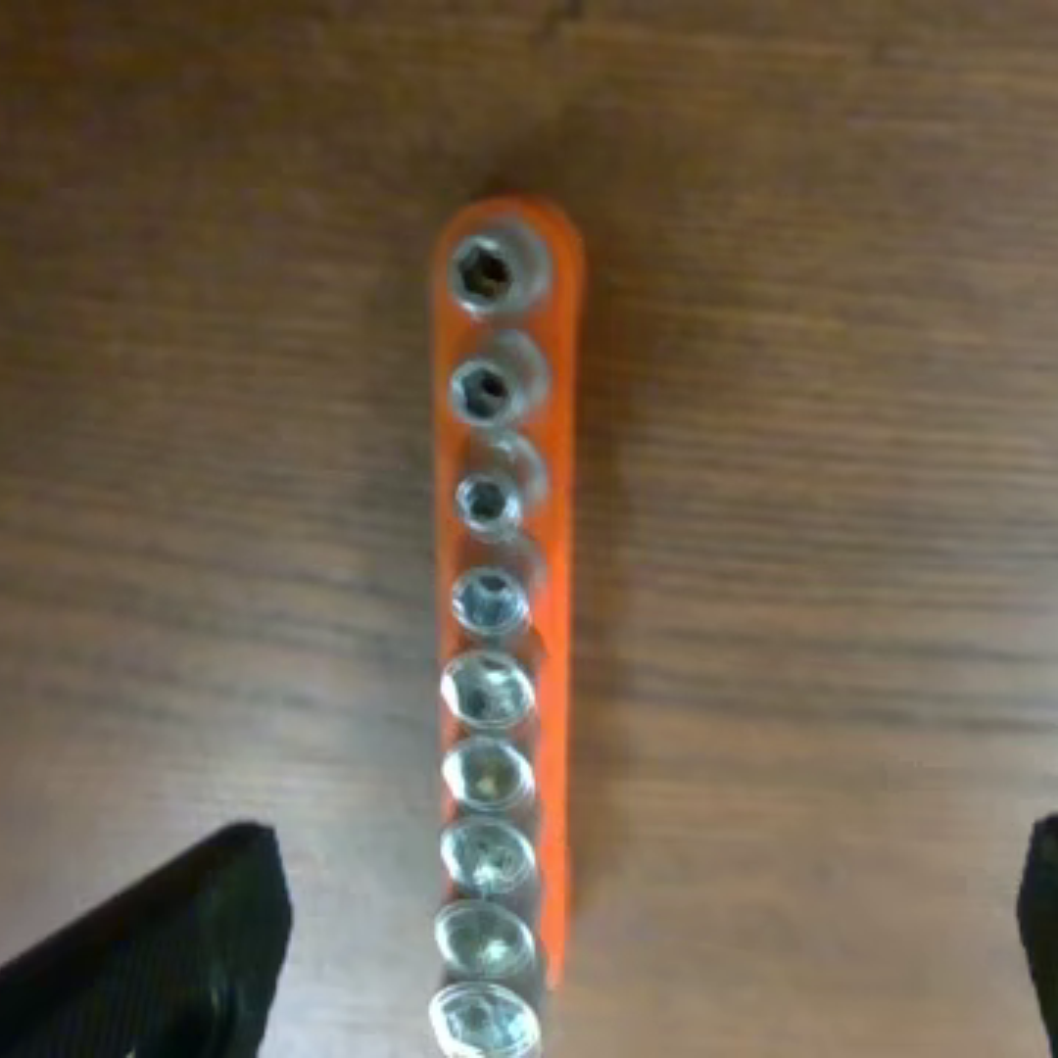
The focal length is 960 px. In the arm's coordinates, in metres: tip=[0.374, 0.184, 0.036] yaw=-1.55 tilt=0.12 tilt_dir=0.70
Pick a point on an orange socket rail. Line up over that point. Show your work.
Orange socket rail: at (512, 263)
Going straight down, the gripper lands at: (680, 655)
Error right in the picture ≈ -0.017 m
Error up in the picture ≈ 0.056 m
Picture right, in the arm's axes = (cos(yaw), sin(yaw)) = (cos(-1.55), sin(-1.55)) = (0.021, -1.000)
Picture up, in the arm's axes = (-sin(yaw), cos(yaw)) = (1.000, 0.021)
Move = error right × picture right + error up × picture up = -0.017 × (0.021, -1.000) + 0.056 × (1.000, 0.021) = (0.056, 0.018) m
Goal = tip + move = (0.374, 0.184) + (0.056, 0.018) = (0.430, 0.202) m
Distance to move = √(0.056² + 0.018²) = 0.059 m
Already lined up (within 0.02 m)? 0.059 ≥ 0.02, so no
